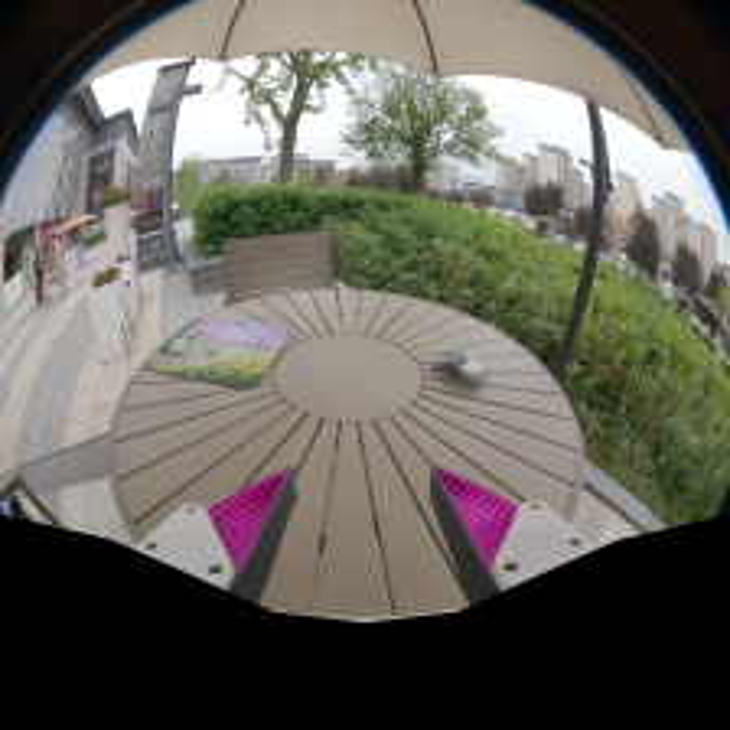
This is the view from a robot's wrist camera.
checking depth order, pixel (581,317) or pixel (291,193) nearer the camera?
Pixel (581,317).
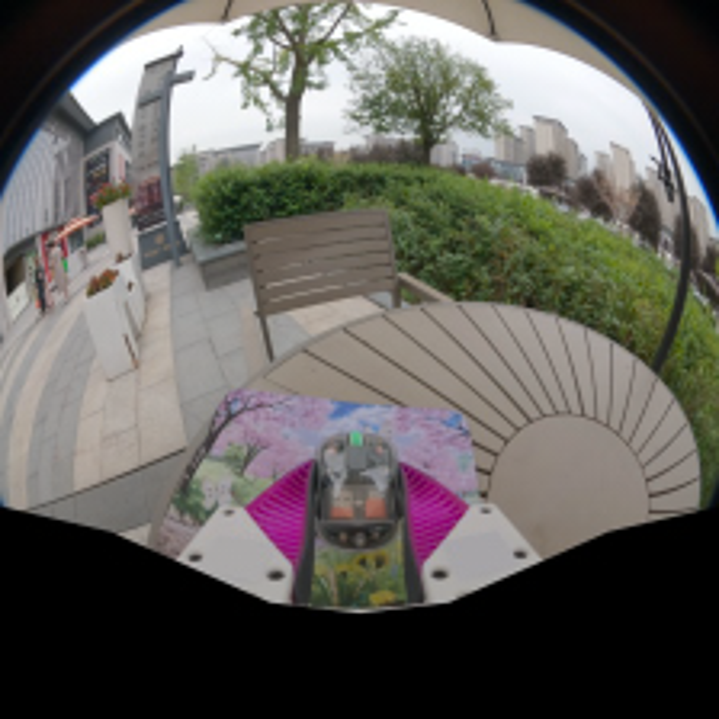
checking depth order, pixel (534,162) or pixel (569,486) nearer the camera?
Pixel (569,486).
